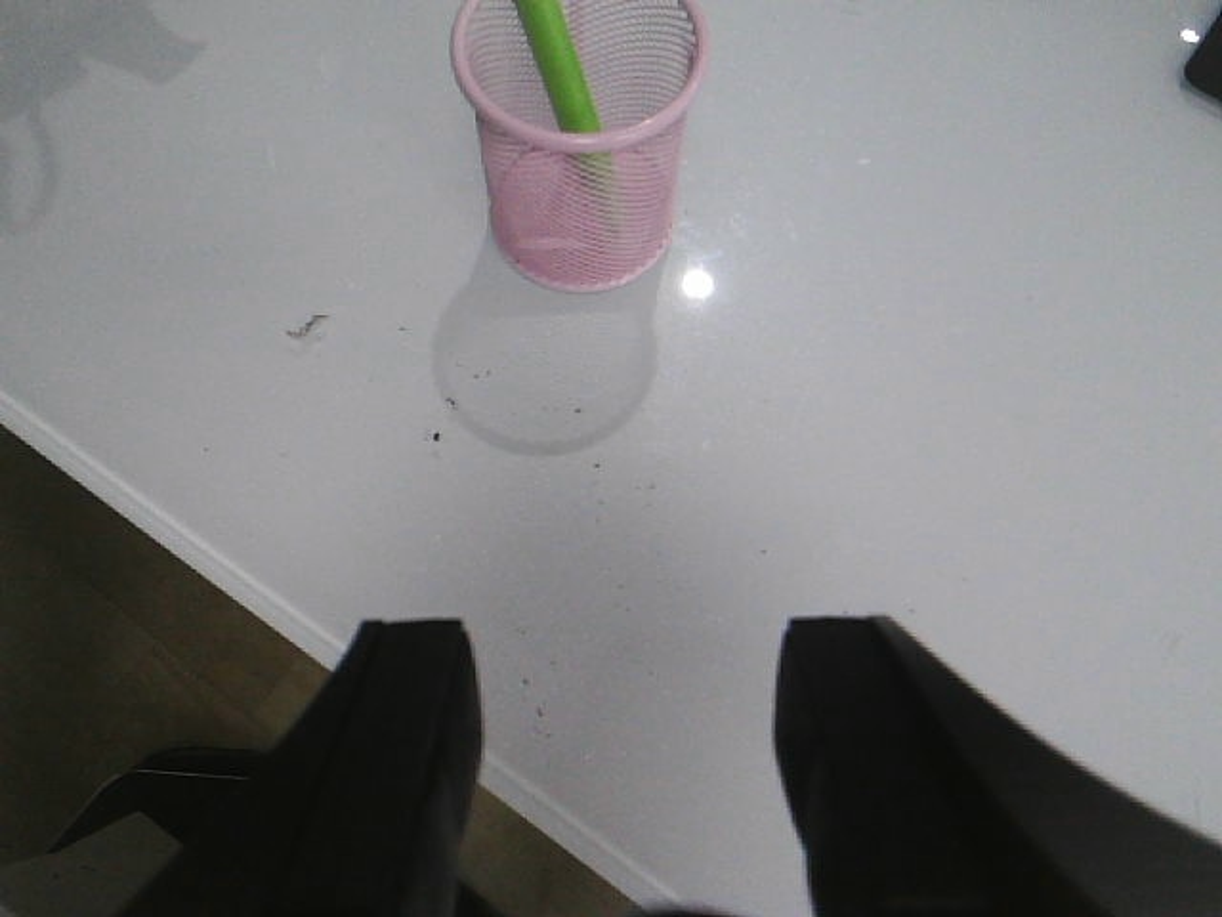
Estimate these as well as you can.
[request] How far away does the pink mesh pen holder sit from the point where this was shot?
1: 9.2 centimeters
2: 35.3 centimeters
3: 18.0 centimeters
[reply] 2
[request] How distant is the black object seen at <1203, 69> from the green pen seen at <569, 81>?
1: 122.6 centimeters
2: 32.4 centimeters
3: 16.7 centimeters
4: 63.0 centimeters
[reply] 2
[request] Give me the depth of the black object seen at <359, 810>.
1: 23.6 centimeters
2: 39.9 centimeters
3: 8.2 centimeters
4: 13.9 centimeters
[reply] 3
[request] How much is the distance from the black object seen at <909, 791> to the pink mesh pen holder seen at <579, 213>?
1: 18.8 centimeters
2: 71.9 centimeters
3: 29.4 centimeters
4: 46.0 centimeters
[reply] 3
